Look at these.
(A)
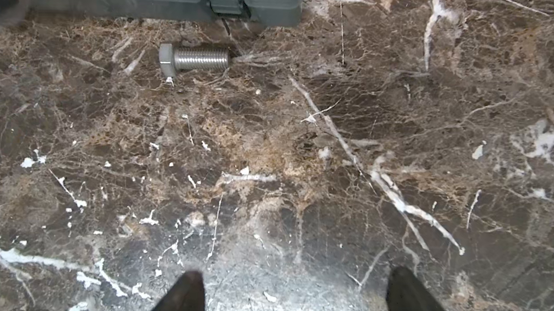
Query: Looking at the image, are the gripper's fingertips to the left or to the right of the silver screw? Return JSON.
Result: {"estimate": "right"}
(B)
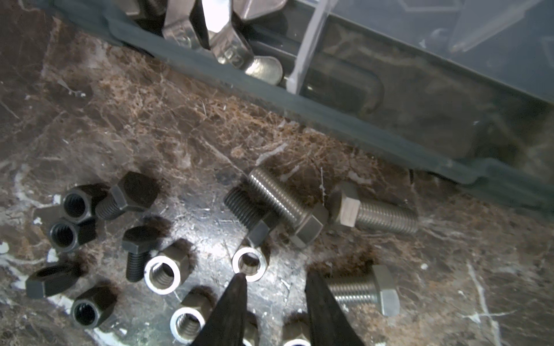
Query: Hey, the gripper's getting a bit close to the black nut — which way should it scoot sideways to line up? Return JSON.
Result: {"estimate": "left"}
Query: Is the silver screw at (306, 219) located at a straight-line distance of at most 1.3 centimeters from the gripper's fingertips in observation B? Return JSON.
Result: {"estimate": false}
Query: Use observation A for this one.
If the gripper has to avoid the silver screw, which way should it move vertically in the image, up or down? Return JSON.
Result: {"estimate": "down"}
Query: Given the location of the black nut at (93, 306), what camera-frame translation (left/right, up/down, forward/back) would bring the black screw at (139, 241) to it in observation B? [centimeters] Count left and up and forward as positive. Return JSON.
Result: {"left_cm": 3.7, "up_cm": -4.3, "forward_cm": 1.0}
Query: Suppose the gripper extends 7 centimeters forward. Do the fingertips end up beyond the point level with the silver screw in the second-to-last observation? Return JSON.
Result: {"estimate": false}
